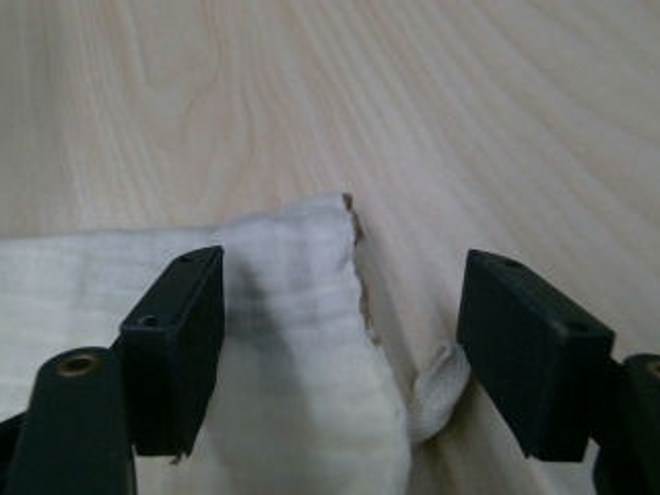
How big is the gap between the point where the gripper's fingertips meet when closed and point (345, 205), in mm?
22

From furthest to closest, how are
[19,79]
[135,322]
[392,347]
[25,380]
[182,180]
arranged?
[19,79], [182,180], [392,347], [25,380], [135,322]

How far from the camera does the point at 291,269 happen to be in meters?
0.10

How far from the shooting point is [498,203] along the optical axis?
13.0 centimetres

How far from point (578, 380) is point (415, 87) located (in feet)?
0.36

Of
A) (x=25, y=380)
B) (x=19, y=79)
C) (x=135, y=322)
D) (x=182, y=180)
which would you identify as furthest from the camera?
(x=19, y=79)

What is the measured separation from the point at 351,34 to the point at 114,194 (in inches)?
3.94

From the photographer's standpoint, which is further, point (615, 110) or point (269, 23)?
point (269, 23)

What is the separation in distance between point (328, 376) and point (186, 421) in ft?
0.12

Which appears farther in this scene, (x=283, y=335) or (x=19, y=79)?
(x=19, y=79)

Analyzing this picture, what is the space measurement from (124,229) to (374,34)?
110mm

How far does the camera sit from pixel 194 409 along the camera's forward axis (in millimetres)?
72

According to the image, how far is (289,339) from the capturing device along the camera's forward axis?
9.6 cm

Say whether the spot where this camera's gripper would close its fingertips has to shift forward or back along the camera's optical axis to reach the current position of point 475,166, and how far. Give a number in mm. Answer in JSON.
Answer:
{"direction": "forward", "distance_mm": 23}

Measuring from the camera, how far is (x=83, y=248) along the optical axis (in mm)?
118

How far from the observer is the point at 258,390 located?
0.11m

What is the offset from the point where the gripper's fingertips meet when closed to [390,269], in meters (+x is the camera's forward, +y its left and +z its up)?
(0.009, -0.015, 0.001)

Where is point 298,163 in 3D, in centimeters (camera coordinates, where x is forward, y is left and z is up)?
(13.8, 1.0, 2.6)

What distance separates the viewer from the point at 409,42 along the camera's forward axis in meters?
0.16

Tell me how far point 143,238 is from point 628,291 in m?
0.13

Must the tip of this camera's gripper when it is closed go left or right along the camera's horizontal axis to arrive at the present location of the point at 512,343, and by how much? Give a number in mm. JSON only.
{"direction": "right", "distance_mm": 30}

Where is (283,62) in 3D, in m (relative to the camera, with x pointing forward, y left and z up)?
(0.157, 0.017, 0.065)

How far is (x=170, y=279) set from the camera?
0.258 feet

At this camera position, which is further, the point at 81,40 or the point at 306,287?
the point at 81,40

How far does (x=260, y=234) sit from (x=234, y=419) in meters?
0.05

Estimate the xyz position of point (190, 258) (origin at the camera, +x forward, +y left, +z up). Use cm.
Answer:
(8.8, 2.8, -0.2)

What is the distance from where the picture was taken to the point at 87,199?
135 millimetres
